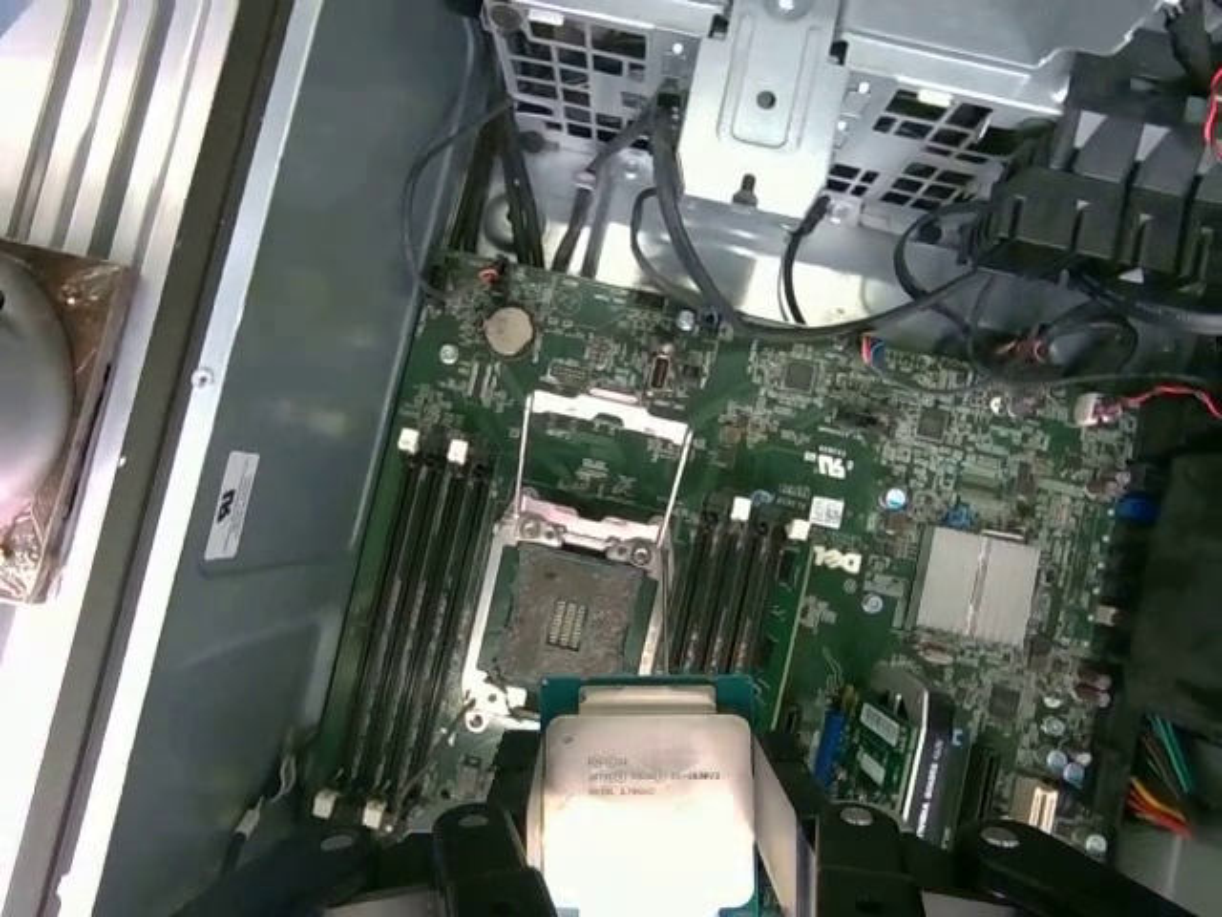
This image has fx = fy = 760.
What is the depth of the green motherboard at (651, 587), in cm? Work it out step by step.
Physical size ≈ 30.4 cm
Edge pixels: (367, 529), (1104, 680)
Apparent size = √((1104 − 367)² + (680 − 529)²) = 752 px
Distance from the camera = focal length × physical size / apparent size = 760 × 30.4 / 752 = 30.7 cm
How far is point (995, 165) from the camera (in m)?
0.278
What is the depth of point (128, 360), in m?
0.348
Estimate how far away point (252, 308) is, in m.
0.184
